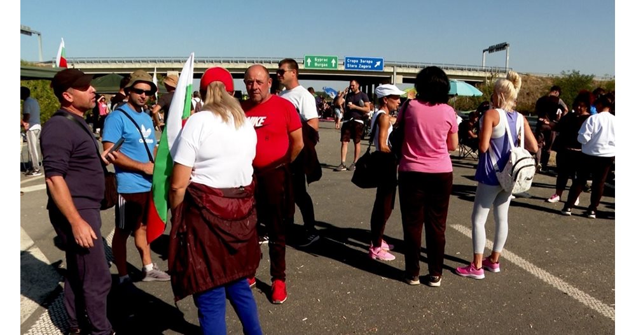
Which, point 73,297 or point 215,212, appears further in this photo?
point 73,297

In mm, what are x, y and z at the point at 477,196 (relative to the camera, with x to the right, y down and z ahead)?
(1542, 280, 4305)

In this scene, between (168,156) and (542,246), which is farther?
(542,246)

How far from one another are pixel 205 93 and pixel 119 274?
86.1 inches

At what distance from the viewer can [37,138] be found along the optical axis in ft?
31.7

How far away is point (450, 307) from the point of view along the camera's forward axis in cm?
367

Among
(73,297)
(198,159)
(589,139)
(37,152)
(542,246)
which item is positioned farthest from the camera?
(37,152)

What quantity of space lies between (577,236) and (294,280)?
375 centimetres

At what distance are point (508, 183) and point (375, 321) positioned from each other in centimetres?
175

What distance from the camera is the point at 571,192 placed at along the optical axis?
6.63 meters

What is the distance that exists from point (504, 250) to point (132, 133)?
4109 millimetres

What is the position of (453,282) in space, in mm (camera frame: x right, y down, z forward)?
(1271, 1080, 4184)

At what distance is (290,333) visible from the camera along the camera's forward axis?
328cm

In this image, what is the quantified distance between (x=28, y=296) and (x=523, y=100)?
72.0 metres

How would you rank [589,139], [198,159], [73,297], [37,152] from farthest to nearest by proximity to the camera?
[37,152], [589,139], [73,297], [198,159]

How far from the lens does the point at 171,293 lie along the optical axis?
153 inches

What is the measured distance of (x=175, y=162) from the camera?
240 cm

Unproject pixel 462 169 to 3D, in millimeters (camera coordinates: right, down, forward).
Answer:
(3453, 53, 10664)

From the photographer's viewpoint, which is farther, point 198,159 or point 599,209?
point 599,209

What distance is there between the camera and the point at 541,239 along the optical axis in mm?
5480

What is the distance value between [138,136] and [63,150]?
98 centimetres

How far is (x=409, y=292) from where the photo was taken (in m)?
3.96

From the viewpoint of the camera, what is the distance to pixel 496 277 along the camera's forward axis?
170 inches
